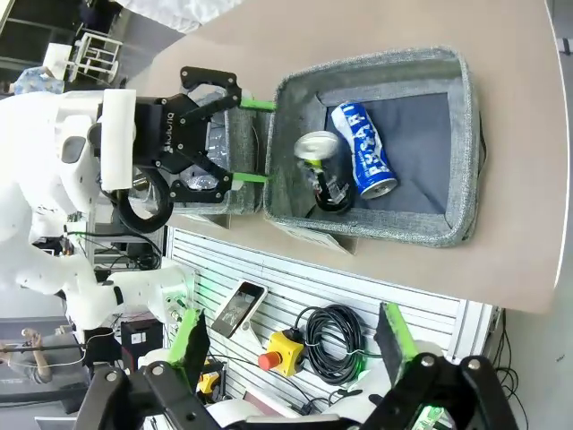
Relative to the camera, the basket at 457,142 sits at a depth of 358 millimetres.
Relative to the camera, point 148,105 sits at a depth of 266 millimetres.
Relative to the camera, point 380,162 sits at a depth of 404 millimetres.
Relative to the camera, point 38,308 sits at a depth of 4216 millimetres.
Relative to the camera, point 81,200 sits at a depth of 273 millimetres.
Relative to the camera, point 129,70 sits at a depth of 3800 millimetres.
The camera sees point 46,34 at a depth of 3364 millimetres.
